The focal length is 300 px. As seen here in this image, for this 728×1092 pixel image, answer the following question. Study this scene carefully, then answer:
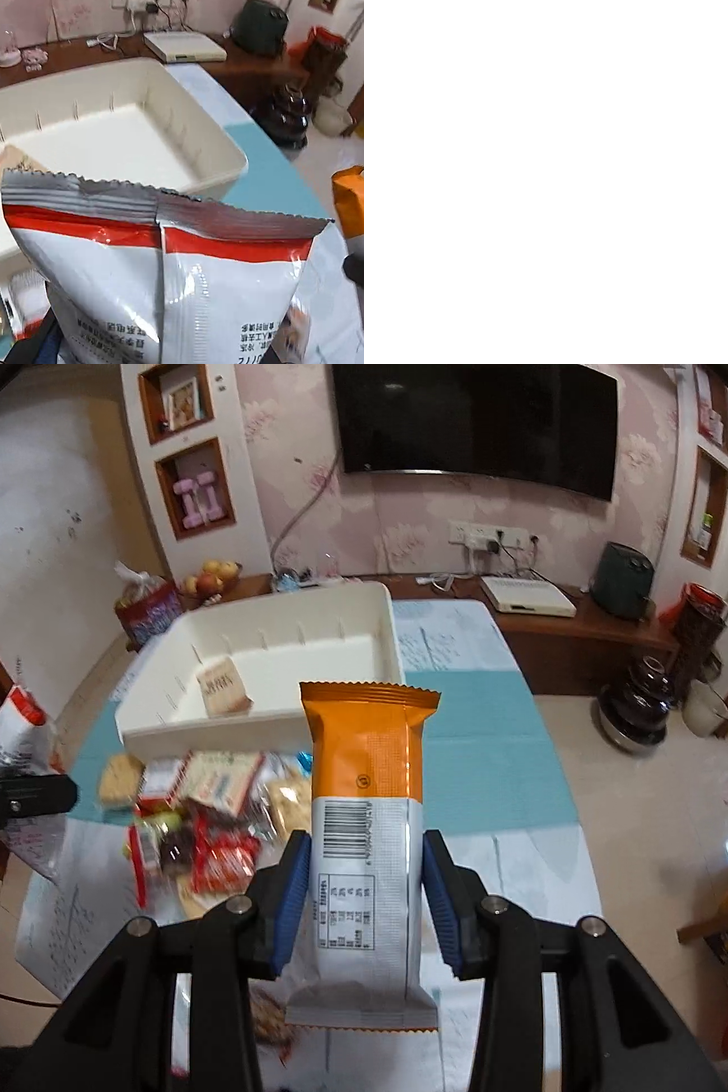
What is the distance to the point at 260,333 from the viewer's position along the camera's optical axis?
2.88 inches

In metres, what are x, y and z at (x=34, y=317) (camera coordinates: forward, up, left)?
(0.236, -0.126, 0.140)

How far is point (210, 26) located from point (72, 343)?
176.9 cm

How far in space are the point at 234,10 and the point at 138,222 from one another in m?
1.799

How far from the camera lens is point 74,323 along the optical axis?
7.3 centimetres

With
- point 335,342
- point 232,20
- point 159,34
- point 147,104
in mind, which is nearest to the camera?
point 335,342

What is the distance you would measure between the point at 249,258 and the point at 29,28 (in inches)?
57.20

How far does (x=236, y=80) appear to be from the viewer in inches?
55.12

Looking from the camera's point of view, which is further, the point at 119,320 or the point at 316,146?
the point at 316,146

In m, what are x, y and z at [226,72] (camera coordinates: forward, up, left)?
(1.336, 0.516, -0.218)

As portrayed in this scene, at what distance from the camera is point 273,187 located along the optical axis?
0.469m

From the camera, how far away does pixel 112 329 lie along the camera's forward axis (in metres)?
0.064

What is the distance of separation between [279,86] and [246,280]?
1.575m

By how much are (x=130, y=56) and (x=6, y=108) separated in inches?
36.49

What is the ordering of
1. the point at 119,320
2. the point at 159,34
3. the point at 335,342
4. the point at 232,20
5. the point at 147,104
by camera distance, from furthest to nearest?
1. the point at 232,20
2. the point at 159,34
3. the point at 147,104
4. the point at 335,342
5. the point at 119,320

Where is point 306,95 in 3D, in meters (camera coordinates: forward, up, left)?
(1.739, 0.569, -0.797)

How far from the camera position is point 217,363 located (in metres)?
0.066

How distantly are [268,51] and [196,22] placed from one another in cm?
41.6

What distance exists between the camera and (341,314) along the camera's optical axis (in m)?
0.355

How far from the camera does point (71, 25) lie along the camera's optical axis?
121.5 centimetres

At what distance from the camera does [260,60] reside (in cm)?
150.0

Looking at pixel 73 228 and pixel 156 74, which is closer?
pixel 73 228
